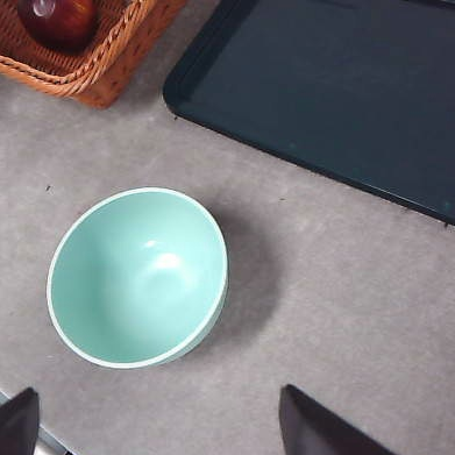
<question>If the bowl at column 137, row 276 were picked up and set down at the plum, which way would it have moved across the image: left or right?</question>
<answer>left</answer>
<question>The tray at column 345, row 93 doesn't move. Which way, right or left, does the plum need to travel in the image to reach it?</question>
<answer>right</answer>
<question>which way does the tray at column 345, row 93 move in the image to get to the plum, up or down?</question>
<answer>up</answer>
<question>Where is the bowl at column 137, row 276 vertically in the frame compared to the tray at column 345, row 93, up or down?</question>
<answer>down</answer>
